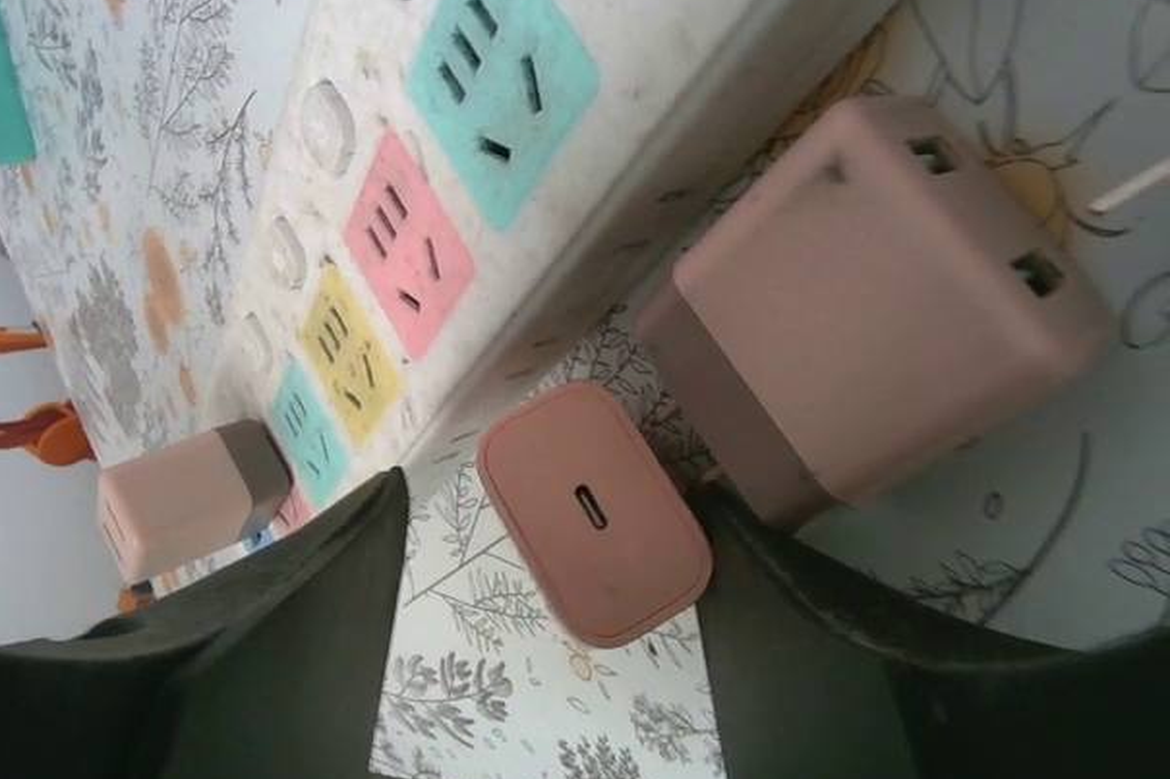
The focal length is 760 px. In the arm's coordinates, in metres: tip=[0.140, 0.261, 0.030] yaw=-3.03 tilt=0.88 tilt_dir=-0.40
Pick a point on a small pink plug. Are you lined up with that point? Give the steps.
Small pink plug: at (594, 513)
Where the gripper would land, going straight down: (624, 455)
Offset right in the picture ≈ 0.023 m, after correcting for the viewing angle (in raw pixels, the point is left of the landing spot)
Offset up in the picture ≈ 0.014 m, after correcting for the viewing angle (in raw pixels, the point is below the landing spot)
Picture right, in the arm's axes = (cos(yaw), sin(yaw)) = (cos(-3.03), sin(-3.03)) = (-0.994, -0.111)
Picture up, in the arm's axes = (-sin(yaw), cos(yaw)) = (0.111, -0.994)
Move = offset right × picture right + offset up × picture up = 0.023 × (-0.994, -0.111) + 0.014 × (0.111, -0.994) = (-0.021, -0.016) m
Target = tip + move = (0.140, 0.261) + (-0.021, -0.016) = (0.119, 0.245) m
Distance to move = √((-0.021)² + (-0.016)²) = 0.026 m
Lined up (within 0.02 m)? 0.026 ≥ 0.02, so no
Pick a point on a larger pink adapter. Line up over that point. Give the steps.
Larger pink adapter: at (871, 306)
Where the gripper would land, going straight down: (624, 455)
Offset right in the picture ≈ 0.057 m
Offset up in the picture ≈ 0.056 m
Picture right, in the arm's axes = (cos(yaw), sin(yaw)) = (cos(-3.03), sin(-3.03)) = (-0.994, -0.111)
Picture up, in the arm's axes = (-sin(yaw), cos(yaw)) = (0.111, -0.994)
Move = offset right × picture right + offset up × picture up = 0.057 × (-0.994, -0.111) + 0.056 × (0.111, -0.994) = (-0.050, -0.062) m
Target = tip + move = (0.140, 0.261) + (-0.050, -0.062) = (0.090, 0.199) m
Distance to move = √((-0.050)² + (-0.062)²) = 0.080 m
Lined up to begin with (within 0.02 m)? 0.080 ≥ 0.02, so no
